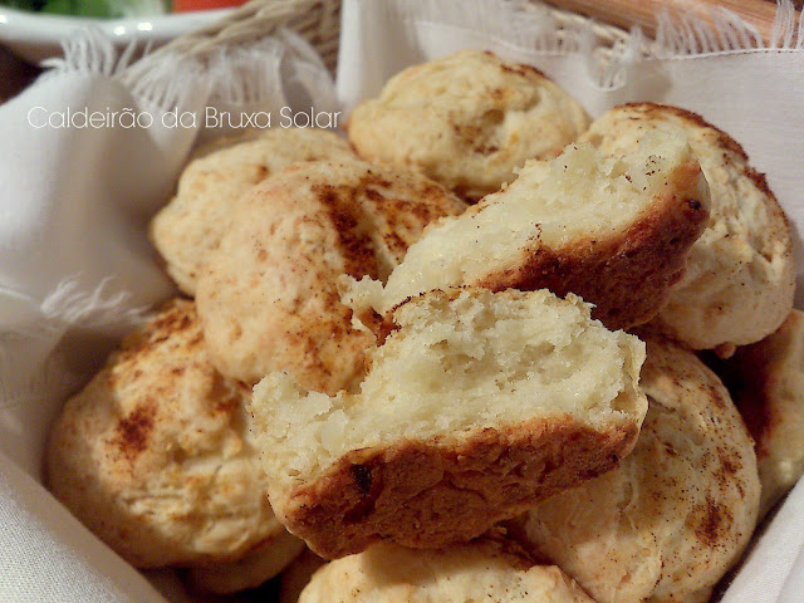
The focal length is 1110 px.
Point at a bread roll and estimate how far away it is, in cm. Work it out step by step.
Position in the image: (451, 421)
Endpoints: (270, 489), (640, 353)
Span in pixels = √((640 - 270)² + (489 - 353)²) = 394 px
Physical span ≈ 6.2 cm
Distance from the camera = focal length · physical span / span in pixels = 1110 · 6.2 / 394 = 17.5 cm
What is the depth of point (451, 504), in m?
0.181
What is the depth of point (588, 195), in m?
0.190
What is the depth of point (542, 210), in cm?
19.1
